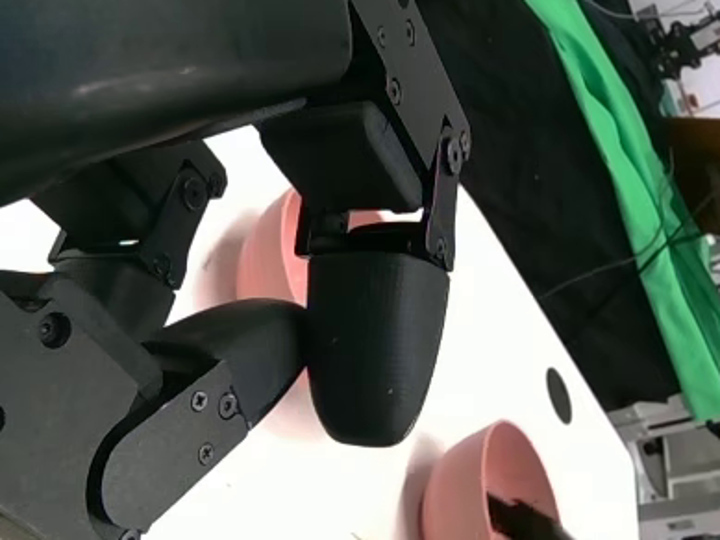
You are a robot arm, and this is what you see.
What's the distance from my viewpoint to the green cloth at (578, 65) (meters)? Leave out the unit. 0.886
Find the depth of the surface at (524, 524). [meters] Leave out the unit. 0.422
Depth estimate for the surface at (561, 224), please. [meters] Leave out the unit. 0.969
